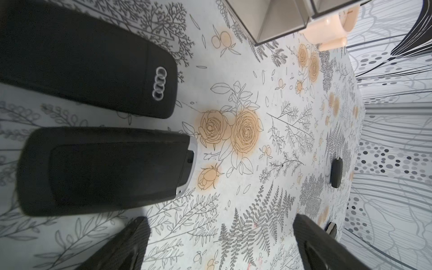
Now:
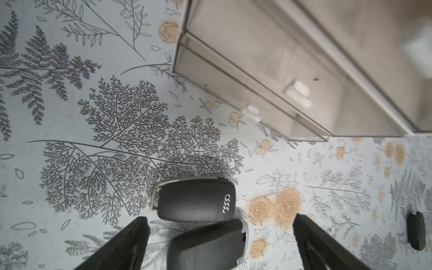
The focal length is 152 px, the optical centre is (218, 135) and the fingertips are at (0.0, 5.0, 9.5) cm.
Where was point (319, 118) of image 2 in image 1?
out of view
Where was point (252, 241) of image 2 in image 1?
[201, 168]
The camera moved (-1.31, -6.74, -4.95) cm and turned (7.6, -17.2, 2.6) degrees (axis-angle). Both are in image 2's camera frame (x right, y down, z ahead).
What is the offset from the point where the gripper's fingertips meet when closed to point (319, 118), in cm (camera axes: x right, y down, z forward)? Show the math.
In image 1: out of view, so can't triangulate
Estimated depth ≈ 11.9 cm
Right of the camera = (x - centre x) × depth / focal length = (319 - 218) × 11.9 / 152 = 7.9 cm
Down from the camera = (y - centre y) × depth / focal length = (118 - 135) × 11.9 / 152 = -1.3 cm
From the fingertips = (right, down, depth) - fingertips = (7.9, -1.3, 11.9) - (0.0, 5.0, 9.5) = (7.9, -6.3, 2.4) cm
If I closed now, would that point be between the fingertips? no
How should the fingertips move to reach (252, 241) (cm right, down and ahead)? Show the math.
In image 1: (201, 168)
Lens distortion: small, but non-square pixels can throw off triangulation
Estimated depth ≈ 16.5 cm
Right of the camera ≈ 3.7 cm
Down from the camera ≈ 10.8 cm
From the fingertips = (right, down, depth) - fingertips = (3.7, 10.8, 16.5) - (0.0, 5.0, 9.5) = (3.7, 5.8, 7.0) cm
If I closed now, would that point be between the fingertips? no
